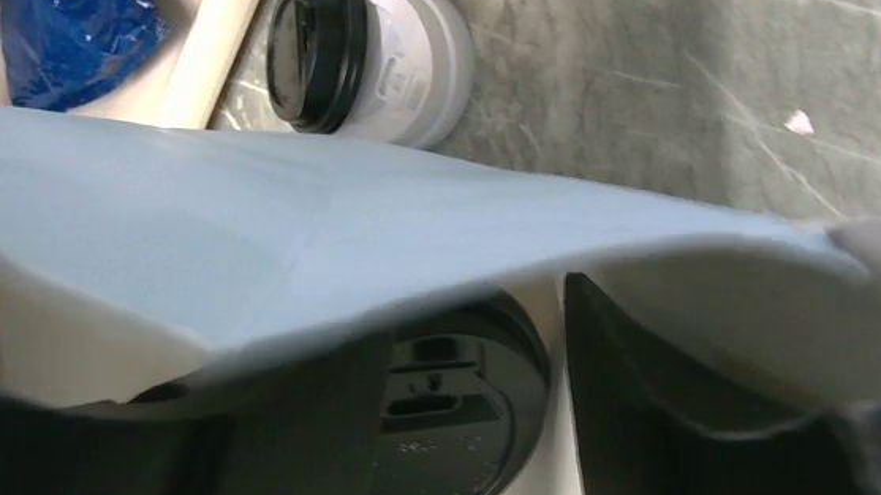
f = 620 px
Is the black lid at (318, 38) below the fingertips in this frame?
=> No.
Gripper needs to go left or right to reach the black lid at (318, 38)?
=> Left.
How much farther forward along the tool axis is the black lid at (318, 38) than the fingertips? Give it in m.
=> ~0.162 m.
